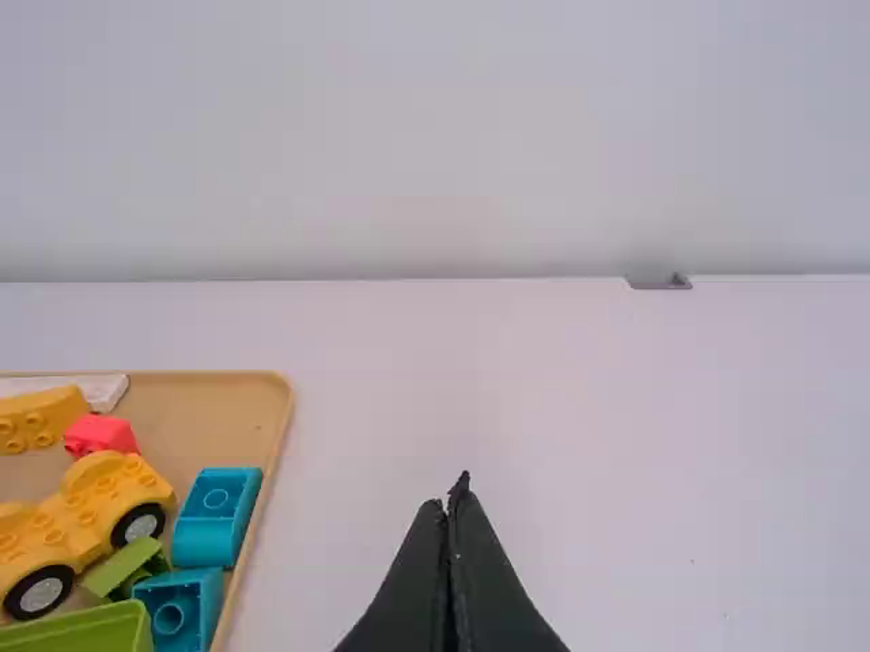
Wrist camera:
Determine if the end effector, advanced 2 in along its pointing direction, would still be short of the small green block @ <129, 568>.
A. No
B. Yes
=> B.
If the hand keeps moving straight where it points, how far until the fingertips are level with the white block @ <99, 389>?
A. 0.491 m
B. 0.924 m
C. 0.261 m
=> C.
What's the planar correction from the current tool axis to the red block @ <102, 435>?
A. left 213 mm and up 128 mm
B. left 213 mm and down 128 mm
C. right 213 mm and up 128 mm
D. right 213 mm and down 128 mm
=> B.
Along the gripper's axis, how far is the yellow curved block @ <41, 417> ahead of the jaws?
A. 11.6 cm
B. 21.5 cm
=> B.
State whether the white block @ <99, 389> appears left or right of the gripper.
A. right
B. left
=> B.
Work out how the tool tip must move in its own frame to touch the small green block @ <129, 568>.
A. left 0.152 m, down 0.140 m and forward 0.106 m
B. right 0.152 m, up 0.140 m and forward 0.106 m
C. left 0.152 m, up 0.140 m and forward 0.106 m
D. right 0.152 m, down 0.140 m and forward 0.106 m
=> A.
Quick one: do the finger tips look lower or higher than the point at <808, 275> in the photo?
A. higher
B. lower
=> B.
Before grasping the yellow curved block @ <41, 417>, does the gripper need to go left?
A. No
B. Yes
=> B.
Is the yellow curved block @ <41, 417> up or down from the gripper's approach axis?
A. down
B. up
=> A.
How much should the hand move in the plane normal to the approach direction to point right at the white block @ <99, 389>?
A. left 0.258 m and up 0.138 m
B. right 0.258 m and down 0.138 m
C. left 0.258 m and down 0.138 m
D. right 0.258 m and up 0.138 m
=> C.
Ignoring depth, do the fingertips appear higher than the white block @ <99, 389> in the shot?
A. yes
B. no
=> B.
